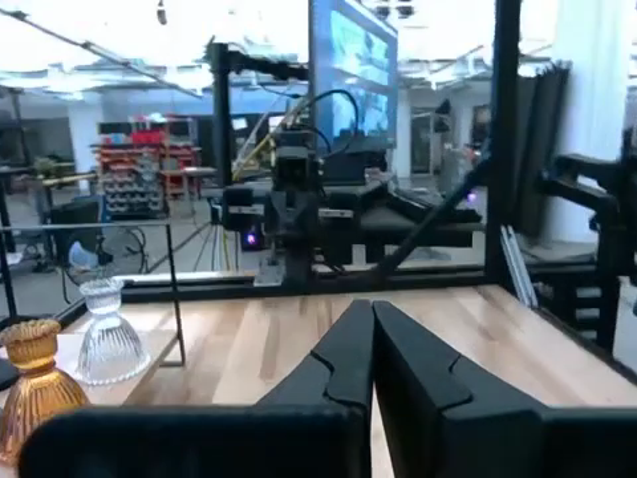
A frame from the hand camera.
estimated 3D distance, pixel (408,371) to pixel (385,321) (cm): 2.0
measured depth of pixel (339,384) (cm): 6.3
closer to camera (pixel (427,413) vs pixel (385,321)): pixel (427,413)
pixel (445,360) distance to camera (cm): 7.2
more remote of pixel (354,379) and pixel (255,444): pixel (354,379)
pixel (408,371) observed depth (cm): 7.1
